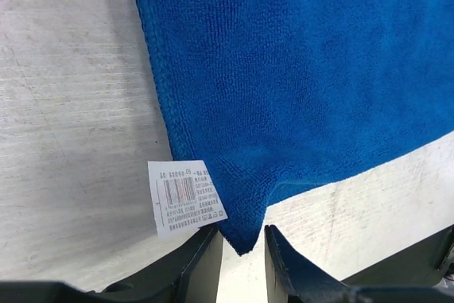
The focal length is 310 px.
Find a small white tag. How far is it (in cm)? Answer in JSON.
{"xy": [186, 202], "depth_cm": 11.8}
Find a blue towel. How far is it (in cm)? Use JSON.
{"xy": [294, 95], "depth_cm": 14.8}
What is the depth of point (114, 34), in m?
0.104
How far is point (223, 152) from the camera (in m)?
0.138
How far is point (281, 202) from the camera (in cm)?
19.2
